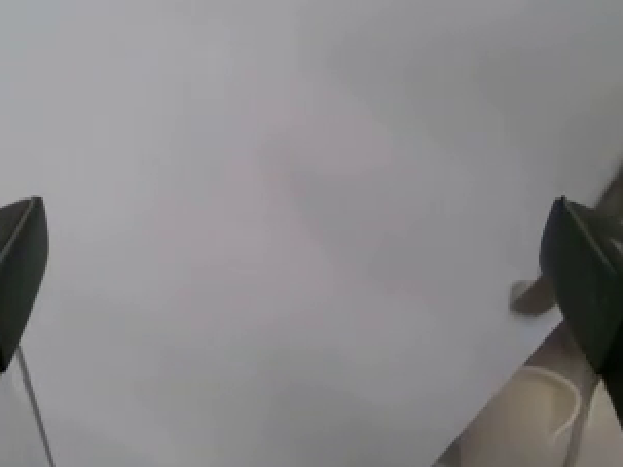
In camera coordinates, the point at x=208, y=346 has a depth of 36 centimeters.
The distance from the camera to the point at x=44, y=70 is 25 centimeters.
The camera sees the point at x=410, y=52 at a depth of 21 centimeters.
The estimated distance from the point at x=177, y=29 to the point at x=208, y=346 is 19 centimeters.
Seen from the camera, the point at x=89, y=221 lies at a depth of 31 centimeters.
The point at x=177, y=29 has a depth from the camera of 23 centimeters.
